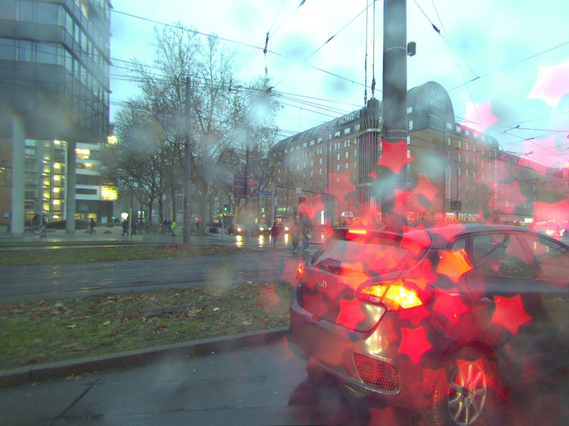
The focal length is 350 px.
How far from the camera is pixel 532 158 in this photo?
33.6ft

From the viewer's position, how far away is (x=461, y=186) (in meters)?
72.9

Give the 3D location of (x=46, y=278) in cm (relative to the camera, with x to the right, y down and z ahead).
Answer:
(-601, 159, 926)

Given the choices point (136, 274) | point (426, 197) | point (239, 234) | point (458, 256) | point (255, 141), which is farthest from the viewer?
point (426, 197)

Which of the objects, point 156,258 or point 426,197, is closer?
point 156,258

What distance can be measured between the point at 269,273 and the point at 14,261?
9.54 meters

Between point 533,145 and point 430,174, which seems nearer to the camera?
point 533,145

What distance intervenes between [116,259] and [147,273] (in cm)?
427

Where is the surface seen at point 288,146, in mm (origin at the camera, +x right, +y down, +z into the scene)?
(296, -3845, 21062)

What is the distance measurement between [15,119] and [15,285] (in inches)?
1110

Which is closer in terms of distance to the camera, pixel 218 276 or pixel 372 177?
pixel 372 177

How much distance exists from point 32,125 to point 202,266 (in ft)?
110

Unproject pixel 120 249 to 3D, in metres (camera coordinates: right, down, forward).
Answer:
(-7.91, 1.70, 17.48)

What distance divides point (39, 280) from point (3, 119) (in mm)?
32782

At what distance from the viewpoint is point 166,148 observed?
121 ft

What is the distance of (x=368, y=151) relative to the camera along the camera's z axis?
601 cm

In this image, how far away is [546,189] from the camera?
10113 millimetres

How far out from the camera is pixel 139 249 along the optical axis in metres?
17.6

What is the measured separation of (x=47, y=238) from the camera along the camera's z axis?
87.1ft

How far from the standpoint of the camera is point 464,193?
7354 centimetres

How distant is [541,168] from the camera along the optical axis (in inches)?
400

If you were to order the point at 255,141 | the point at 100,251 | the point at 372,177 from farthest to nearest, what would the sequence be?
the point at 255,141
the point at 100,251
the point at 372,177

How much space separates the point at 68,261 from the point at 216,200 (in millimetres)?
24917
